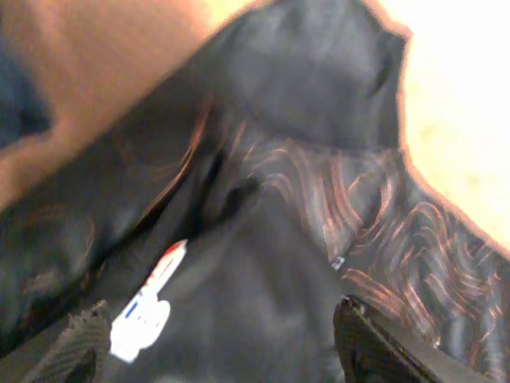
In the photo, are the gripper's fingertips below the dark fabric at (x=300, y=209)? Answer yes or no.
yes

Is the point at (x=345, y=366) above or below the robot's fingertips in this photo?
below

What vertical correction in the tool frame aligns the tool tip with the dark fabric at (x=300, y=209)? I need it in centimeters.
4.5 down

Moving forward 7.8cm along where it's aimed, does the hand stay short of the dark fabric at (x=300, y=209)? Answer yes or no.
yes

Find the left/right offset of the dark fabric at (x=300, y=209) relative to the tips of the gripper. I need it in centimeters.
5.4 to the right

